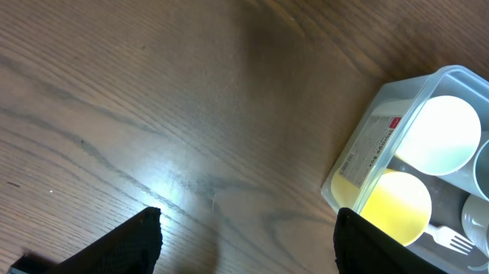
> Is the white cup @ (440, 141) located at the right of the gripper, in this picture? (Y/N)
Y.
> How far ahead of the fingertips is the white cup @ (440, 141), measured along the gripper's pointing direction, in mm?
144 millimeters.
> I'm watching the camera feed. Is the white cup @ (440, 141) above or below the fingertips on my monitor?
Above.
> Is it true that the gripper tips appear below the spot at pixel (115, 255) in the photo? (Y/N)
N.
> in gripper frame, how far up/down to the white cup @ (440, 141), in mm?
46 millimeters down.
